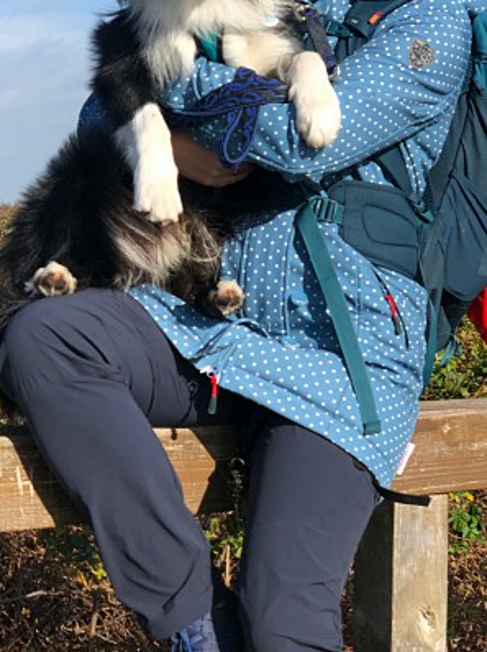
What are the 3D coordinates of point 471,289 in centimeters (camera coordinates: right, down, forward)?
(40, -6, 234)

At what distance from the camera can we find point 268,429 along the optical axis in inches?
82.8

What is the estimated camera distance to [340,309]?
2.16 metres

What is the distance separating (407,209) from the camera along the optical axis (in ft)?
7.62

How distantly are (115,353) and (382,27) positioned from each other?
796 mm

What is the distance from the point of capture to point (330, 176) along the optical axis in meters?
2.35

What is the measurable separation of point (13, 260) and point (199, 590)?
1021 millimetres

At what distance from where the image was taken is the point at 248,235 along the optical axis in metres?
2.37

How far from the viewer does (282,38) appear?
277 centimetres

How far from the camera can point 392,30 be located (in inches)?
93.2

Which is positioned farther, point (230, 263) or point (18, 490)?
point (230, 263)

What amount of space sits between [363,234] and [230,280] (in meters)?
0.30

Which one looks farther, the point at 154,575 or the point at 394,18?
the point at 394,18

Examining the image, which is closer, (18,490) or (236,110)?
(18,490)

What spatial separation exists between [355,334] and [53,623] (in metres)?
1.88

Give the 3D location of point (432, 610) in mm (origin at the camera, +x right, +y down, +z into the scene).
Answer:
(318, 479, 2210)

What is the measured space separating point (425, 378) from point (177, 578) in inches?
23.2

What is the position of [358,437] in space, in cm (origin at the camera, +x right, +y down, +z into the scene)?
(18, 17, 207)

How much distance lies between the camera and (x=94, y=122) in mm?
2805

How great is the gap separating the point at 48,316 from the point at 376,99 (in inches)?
26.4

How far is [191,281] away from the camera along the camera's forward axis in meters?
2.55
